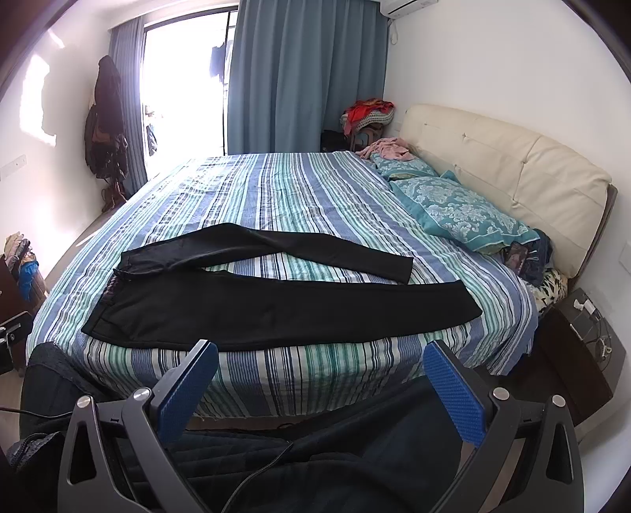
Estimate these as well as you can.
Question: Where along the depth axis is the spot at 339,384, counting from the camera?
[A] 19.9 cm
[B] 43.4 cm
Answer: B

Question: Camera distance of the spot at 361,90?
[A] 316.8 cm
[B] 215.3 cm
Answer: B

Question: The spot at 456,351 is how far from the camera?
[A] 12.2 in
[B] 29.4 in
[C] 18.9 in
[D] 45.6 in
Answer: C

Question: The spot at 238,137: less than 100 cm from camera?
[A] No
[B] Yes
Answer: A

